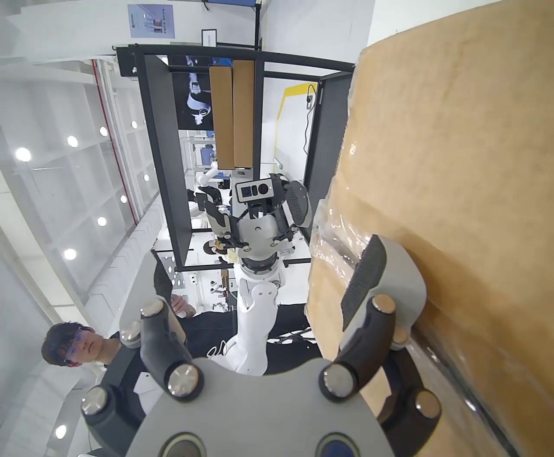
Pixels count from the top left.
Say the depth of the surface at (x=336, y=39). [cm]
145.4

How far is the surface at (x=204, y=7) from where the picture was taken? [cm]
277.2

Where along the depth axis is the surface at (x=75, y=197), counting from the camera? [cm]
350.7

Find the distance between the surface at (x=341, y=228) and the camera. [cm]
15.5

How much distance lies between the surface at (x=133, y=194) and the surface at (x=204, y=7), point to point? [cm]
375.6

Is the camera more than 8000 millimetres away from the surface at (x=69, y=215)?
No

